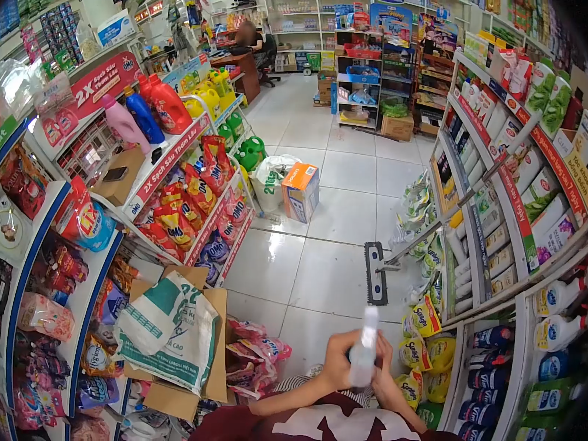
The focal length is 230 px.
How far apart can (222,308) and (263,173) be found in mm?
1143

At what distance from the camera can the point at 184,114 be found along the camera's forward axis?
0.875m

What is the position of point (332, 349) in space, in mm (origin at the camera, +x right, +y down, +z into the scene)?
(52, 167, 260)

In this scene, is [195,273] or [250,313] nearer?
[195,273]

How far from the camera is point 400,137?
212.9cm

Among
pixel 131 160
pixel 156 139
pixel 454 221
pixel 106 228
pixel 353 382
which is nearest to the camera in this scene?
pixel 353 382

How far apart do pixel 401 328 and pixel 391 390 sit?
102.9cm

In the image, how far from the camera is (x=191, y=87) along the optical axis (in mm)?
1235

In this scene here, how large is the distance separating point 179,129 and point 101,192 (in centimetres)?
47.3

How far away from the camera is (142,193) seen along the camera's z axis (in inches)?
29.24

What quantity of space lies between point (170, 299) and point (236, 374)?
21.36 inches

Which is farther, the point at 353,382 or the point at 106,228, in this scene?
the point at 106,228

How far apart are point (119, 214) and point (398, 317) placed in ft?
5.103

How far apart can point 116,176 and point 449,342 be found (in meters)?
1.757

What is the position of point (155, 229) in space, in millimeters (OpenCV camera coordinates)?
(-574, 36, 819)

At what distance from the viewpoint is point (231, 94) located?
139.6 cm

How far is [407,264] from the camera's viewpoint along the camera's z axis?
1479mm

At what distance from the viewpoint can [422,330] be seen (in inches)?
39.35

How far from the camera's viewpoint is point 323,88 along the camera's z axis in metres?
2.678

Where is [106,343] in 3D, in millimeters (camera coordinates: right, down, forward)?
(-907, 609, 698)

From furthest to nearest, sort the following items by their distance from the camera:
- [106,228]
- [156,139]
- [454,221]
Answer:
[454,221]
[156,139]
[106,228]

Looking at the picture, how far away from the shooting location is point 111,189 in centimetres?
71.6

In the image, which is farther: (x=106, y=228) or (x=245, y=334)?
(x=245, y=334)
